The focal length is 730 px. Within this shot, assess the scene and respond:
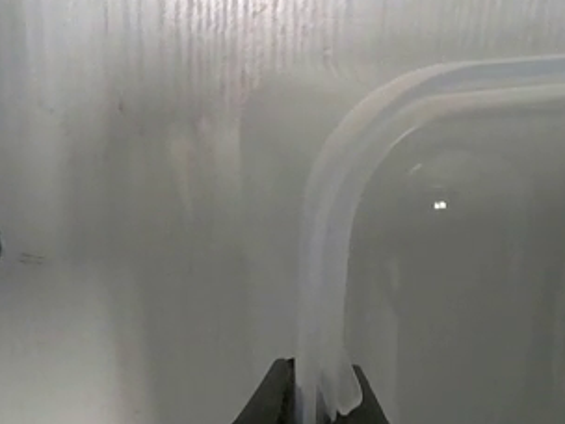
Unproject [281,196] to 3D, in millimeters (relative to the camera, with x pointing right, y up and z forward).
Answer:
(0, 4, 222)

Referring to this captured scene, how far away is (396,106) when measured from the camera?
225 millimetres

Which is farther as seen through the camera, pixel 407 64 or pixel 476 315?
pixel 476 315

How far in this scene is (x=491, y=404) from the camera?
10.23 inches

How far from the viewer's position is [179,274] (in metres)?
0.22

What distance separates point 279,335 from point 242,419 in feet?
0.41

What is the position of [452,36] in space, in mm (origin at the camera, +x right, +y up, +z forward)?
(52, 53, 223)

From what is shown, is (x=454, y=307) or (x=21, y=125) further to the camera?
(x=454, y=307)

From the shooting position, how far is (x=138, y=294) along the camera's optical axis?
21.8 cm

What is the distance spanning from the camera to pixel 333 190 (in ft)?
0.74

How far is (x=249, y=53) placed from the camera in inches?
8.26

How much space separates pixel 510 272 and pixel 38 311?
0.15 meters

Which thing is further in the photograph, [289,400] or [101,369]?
[101,369]

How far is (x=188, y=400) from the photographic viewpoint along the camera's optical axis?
231 mm

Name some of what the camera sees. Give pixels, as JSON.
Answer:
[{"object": "clear lid", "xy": [502, 398]}]

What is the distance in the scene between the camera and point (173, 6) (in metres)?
0.20
